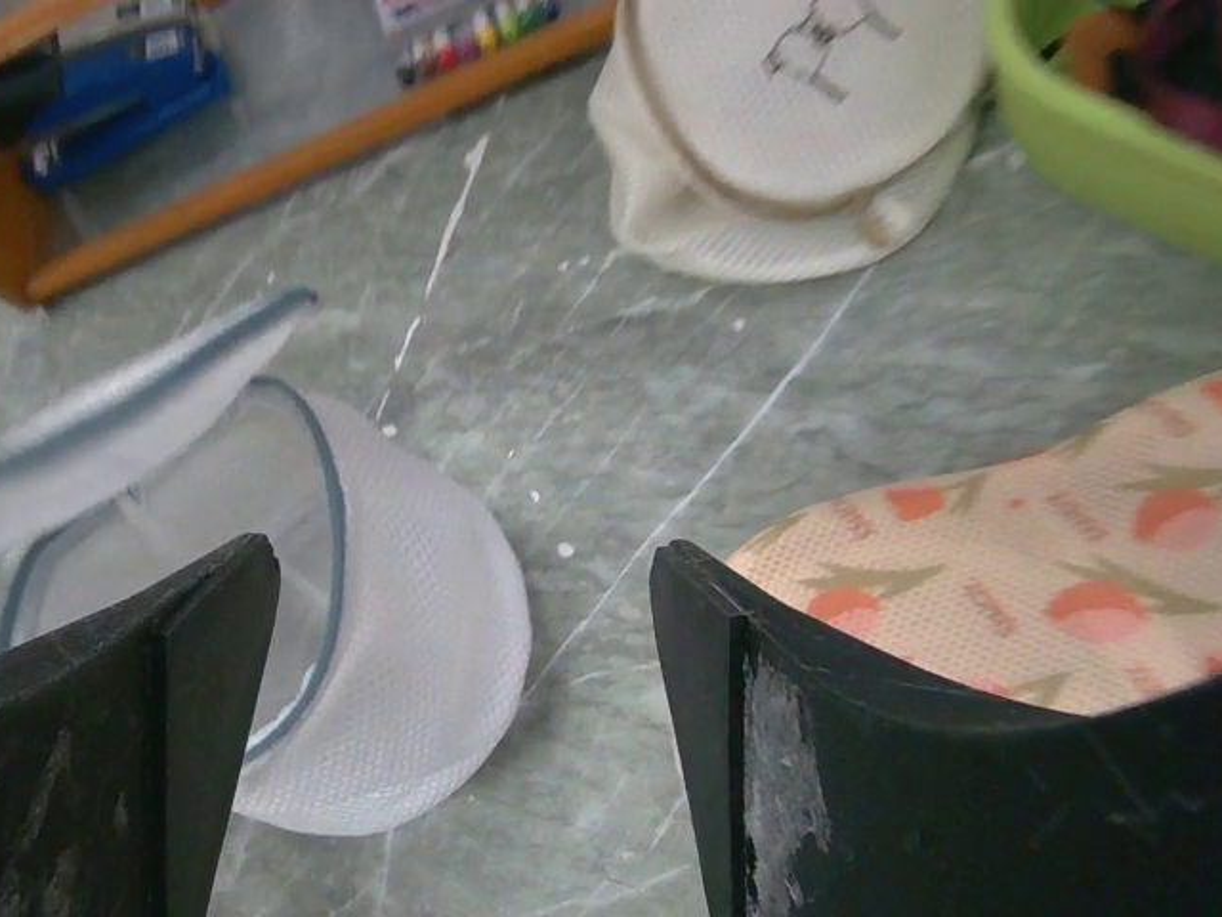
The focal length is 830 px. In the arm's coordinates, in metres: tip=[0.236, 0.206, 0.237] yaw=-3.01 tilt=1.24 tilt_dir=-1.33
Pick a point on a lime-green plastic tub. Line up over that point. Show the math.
Lime-green plastic tub: pixel (1196, 195)
Where the gripper would land: (647, 676)
Error right in the picture ≈ 0.211 m
Error up in the picture ≈ 0.151 m
Picture right, in the arm's axes = (cos(yaw), sin(yaw)) = (cos(-3.01), sin(-3.01)) = (-0.991, -0.131)
Picture up, in the arm's axes = (-sin(yaw), cos(yaw)) = (0.131, -0.991)
Move = error right × picture right + error up × picture up = 0.211 × (-0.991, -0.131) + 0.151 × (0.131, -0.991) = (-0.189, -0.177) m
Target = tip + move = (0.236, 0.206) + (-0.189, -0.177) = (0.047, 0.029) m
Length of the move = √((-0.189)² + (-0.177)²) = 0.259 m
Lined up before moving (within 0.02 m)? 0.259 ≥ 0.02, so no
